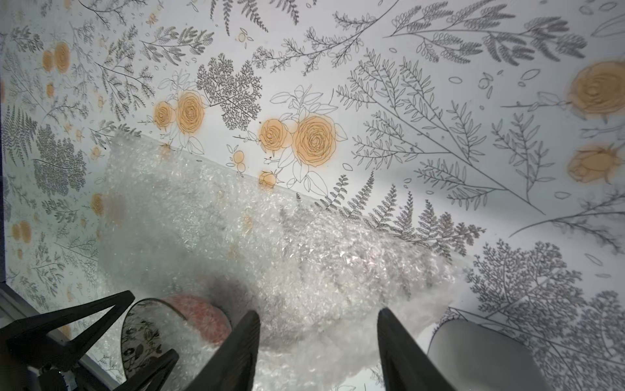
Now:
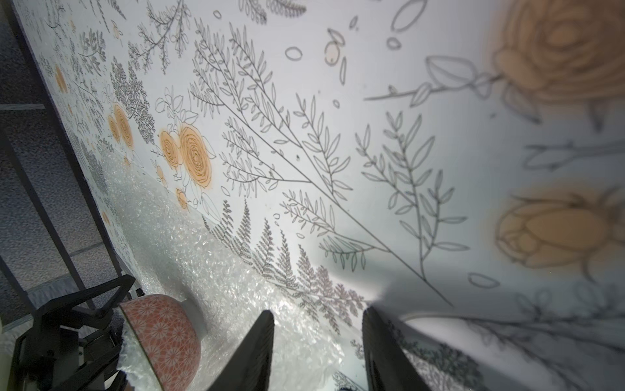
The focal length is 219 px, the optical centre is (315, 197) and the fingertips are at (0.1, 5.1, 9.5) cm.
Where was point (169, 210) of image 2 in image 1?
[236, 196]
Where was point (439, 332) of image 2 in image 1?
[535, 235]
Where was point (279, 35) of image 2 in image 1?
[446, 69]
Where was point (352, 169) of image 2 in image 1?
[486, 142]
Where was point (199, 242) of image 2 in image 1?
[279, 222]
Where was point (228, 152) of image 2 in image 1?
[366, 135]
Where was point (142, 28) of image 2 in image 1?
[290, 41]
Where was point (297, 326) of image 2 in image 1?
[407, 271]
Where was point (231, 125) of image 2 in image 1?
[378, 116]
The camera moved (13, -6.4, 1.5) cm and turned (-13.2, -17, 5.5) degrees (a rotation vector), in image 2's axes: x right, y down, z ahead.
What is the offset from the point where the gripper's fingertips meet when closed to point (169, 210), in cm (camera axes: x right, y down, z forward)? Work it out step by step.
In image 1: (236, 196)
Lens distortion: small
Without the rotation = (236, 196) rotated by (13.2, 17, -5.5) degrees = (301, 150)
Shift in x = 301 − 169 = 132 px
Pixels from centre = 301 − 315 = -14 px
Depth = (focal length × move right − pixels from centre × move ahead) ÷ shift = (219 × 13 − (-14) × 1.5) ÷ 132 = (2847 − (-21)) ÷ 132 = 2868 ÷ 132 = 21.7 cm
Right of the camera = (x − centre x) × depth ÷ focal length = (169 − 315) × 21.7 ÷ 219 = -14.5 cm
Down from the camera = (y − centre y) × depth ÷ focal length = (210 − 197) × 21.7 ÷ 219 = 1.3 cm
From the fingertips = (right, down, depth) − fingertips = (-14.5, 1.3, 21.7) − (0.1, 5.1, 9.5) = (-14.6, -3.8, 12.2) cm
Between the fingers? no
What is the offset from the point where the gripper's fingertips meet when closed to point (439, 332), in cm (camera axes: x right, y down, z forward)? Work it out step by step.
In image 1: (535, 235)
Lens distortion: small
Without the rotation = (535, 235) rotated by (13.2, 17, -5.5) degrees = (729, 154)
Shift in x = 729 − 439 = 290 px
Pixels from centre = 729 − 315 = 414 px
Depth = (focal length × move right − pixels from centre × move ahead) ÷ shift = (219 × 13 − 414 × 1.5) ÷ 290 = (2847 − 621) ÷ 290 = 2226 ÷ 290 = 7.7 cm
Right of the camera ≈ 4.4 cm
Down from the camera ≈ 4.4 cm
From the fingertips = (right, down, depth) − fingertips = (4.4, 4.4, 7.7) − (0.1, 5.1, 9.5) = (4.3, -0.7, -1.8) cm
Between the fingers? maybe
